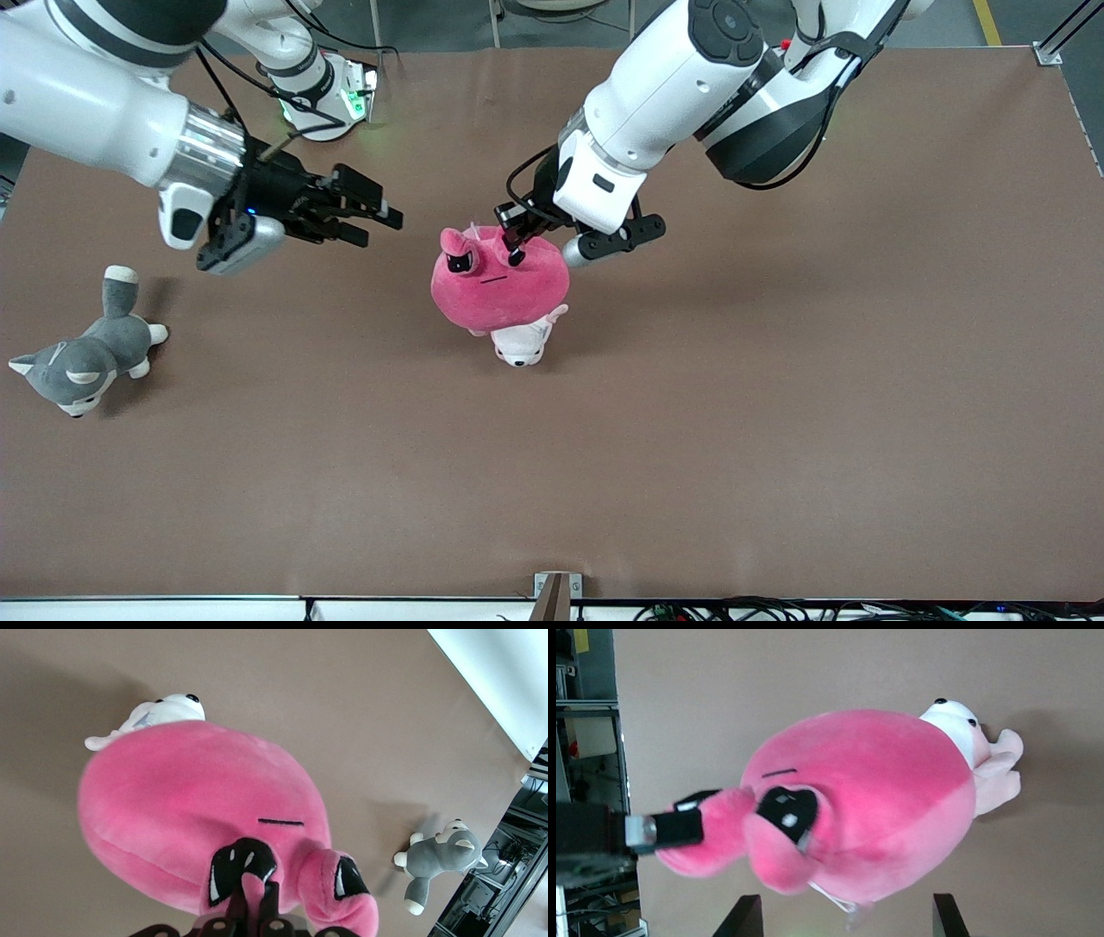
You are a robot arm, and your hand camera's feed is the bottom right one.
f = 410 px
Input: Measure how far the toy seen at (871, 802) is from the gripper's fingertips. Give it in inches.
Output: 3.4
